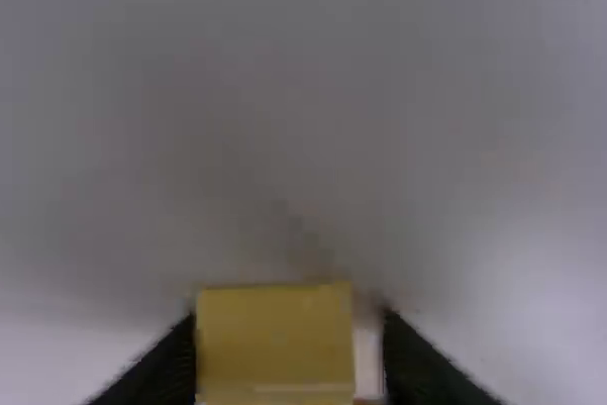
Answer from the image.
Tell me the gap between the fingertips and the yellow block at (276, 341). Use millimeters.
Answer:
14 millimetres.
